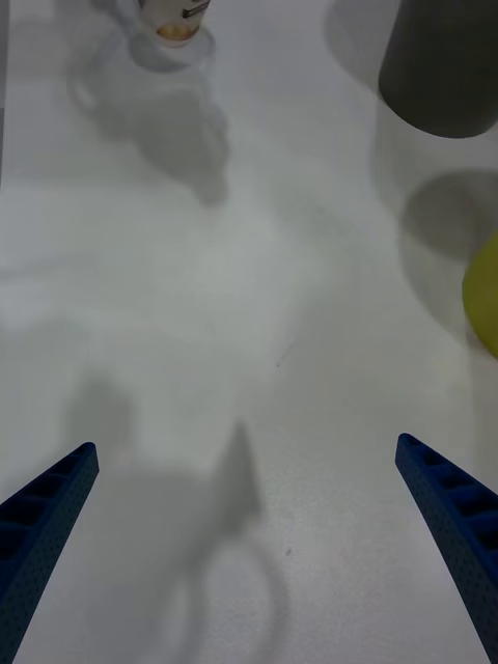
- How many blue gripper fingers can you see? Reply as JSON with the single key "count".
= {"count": 2}
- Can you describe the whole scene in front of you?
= I'm looking down at a mostly empty, pale surface with soft shadows and a few small marks on it. My two blue ribbed fingers come in from the lower left and lower right. Partly in view are a dark gray object at the upper right, a rounded yellow-green object at the right edge, and a small clear or whitish object with an orange-brown end at the top left.
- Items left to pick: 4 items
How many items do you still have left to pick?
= 4 items
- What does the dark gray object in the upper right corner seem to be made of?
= I can't tell for certain, but its smooth, matte surface looks like plastic or coated metal.
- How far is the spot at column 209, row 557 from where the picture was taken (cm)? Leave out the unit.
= 28.4
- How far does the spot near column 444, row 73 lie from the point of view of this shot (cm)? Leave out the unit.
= 42.4
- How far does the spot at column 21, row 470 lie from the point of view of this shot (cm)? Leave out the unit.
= 29.1
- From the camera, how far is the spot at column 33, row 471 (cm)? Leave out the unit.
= 29.2
